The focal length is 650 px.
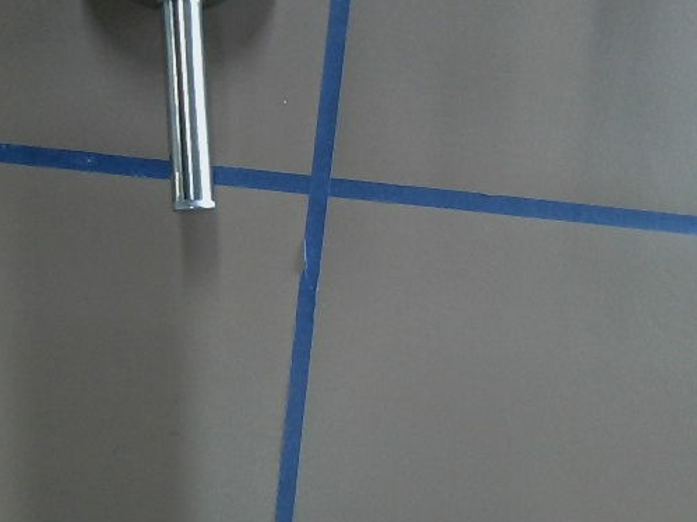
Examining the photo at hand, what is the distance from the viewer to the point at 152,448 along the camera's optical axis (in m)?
0.338

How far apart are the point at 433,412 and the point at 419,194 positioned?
0.117m

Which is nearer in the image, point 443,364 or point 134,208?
point 134,208

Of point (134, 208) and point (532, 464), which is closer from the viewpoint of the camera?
point (134, 208)

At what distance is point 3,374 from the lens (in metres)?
0.327

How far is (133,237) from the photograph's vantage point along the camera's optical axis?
32.8cm

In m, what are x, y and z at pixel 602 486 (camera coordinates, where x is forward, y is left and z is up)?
(0.364, -0.140, -0.124)

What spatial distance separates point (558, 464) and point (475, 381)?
0.216ft

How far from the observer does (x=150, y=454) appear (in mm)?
338

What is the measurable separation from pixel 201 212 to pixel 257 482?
14.7 cm

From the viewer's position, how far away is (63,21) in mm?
315

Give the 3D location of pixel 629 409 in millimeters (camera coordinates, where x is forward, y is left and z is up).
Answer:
(362, -153, -81)

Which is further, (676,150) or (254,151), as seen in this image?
(676,150)

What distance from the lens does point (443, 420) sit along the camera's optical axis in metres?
0.352

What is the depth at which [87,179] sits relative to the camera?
323mm

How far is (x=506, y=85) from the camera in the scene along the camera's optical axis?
340 millimetres

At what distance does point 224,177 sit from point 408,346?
0.132 metres

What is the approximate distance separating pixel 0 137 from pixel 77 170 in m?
0.041

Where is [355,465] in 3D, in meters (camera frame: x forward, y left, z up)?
(0.349, -0.004, -0.110)

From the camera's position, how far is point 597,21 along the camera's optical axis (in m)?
0.342

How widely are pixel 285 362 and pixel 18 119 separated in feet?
0.604
